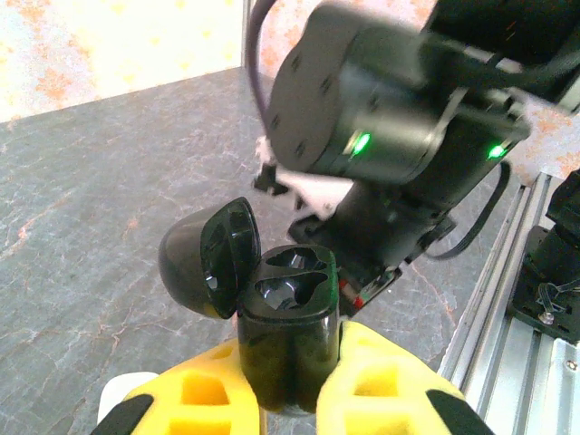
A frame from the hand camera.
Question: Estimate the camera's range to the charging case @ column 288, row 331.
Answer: 6 centimeters.

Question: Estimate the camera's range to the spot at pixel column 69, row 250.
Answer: 38 centimeters.

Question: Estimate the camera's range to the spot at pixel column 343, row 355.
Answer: 7 centimeters.

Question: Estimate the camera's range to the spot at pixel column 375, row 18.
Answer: 12 centimeters.

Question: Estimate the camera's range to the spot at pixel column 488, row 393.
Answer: 31 centimeters.

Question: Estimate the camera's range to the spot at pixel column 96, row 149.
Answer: 54 centimeters.

